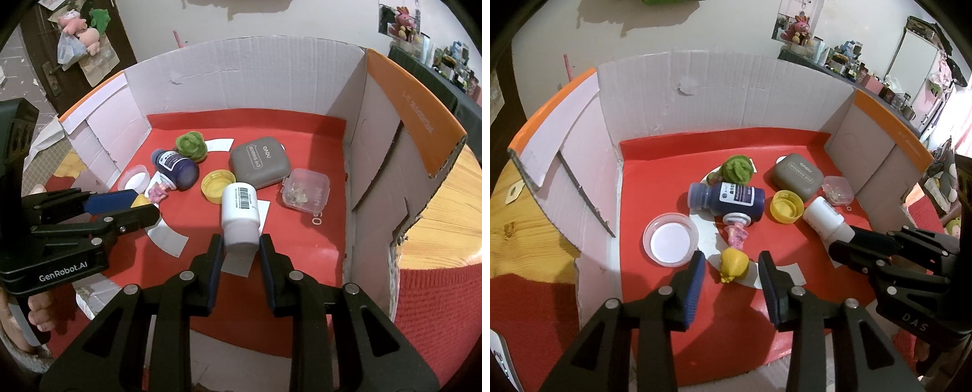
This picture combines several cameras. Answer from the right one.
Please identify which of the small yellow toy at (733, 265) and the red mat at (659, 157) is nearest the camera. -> the small yellow toy
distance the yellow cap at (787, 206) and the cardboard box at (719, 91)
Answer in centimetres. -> 12.4 centimetres
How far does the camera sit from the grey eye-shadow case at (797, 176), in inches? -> 6.6 inches
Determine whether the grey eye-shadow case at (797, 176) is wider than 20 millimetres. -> yes
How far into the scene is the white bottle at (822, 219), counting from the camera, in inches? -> 5.5 inches
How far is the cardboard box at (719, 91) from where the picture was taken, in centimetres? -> 14.7 centimetres
